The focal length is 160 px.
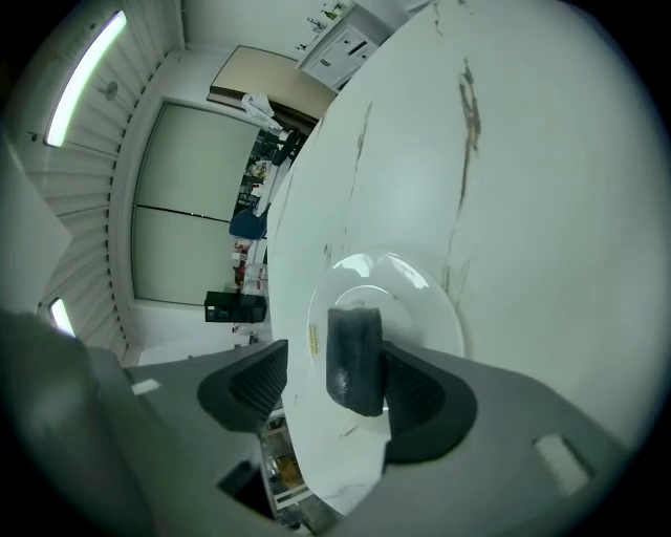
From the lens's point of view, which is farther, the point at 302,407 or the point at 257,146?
the point at 257,146

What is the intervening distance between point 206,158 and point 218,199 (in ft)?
2.584

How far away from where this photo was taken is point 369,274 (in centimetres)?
13.4

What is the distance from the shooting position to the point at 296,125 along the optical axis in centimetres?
222.7

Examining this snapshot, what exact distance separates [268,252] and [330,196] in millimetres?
268

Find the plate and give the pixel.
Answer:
(425,300)

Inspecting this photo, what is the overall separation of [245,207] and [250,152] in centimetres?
105.1

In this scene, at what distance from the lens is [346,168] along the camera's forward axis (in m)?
0.186

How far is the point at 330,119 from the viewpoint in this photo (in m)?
0.242

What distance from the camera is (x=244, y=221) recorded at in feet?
6.762

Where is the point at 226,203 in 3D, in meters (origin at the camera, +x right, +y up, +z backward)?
(-1.970, 1.161, -2.553)

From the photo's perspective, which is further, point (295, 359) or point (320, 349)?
point (295, 359)

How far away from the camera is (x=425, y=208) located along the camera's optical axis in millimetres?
105

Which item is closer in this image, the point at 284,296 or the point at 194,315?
the point at 284,296

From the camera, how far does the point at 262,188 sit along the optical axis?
2.762 meters

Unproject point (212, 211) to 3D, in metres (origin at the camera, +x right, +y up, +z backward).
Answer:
(-2.218, 1.011, -2.450)

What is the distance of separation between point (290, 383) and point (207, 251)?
133.44 inches

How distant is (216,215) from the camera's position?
2519 mm
